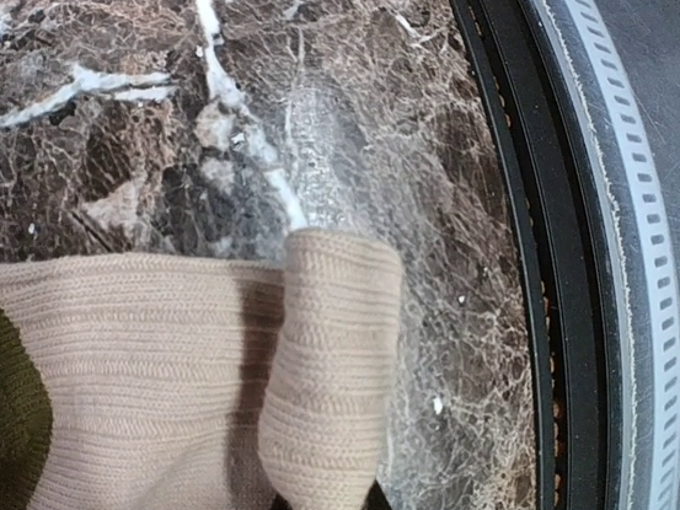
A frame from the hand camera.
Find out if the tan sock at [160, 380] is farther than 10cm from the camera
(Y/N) N
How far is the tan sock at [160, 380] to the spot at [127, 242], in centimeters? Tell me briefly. From the tan sock at [160, 380] to the spot at [127, 242] it is 3.7cm.
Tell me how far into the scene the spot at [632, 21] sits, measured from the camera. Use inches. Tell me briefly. The estimated depth of the spot at [632, 21] from the camera is 8.6in.
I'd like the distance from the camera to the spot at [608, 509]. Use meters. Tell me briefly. Looking through the camera, the spot at [608, 509] is about 0.147m away.
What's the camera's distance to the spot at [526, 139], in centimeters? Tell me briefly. Seen from the camera, the spot at [526, 139] lies at a depth of 15.3cm.
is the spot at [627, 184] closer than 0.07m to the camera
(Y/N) N
